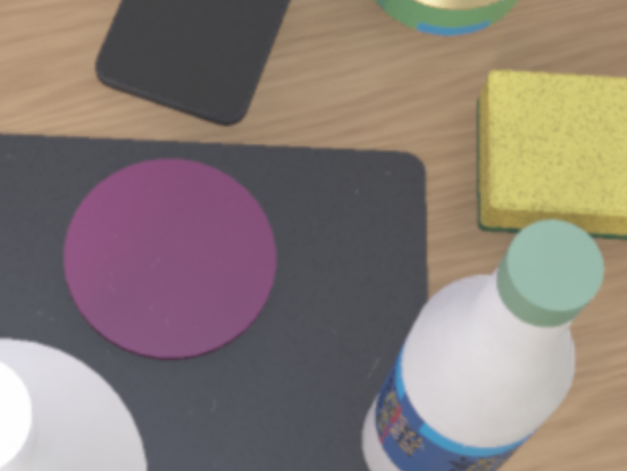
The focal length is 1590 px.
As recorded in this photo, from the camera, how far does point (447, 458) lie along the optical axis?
61.9 centimetres

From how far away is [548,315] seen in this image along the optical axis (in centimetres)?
49.9

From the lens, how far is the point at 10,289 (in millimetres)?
720

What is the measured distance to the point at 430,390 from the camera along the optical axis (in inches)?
22.67

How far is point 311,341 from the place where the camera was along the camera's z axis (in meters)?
0.726

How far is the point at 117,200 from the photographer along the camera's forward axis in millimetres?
737

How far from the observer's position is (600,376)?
73.6 centimetres
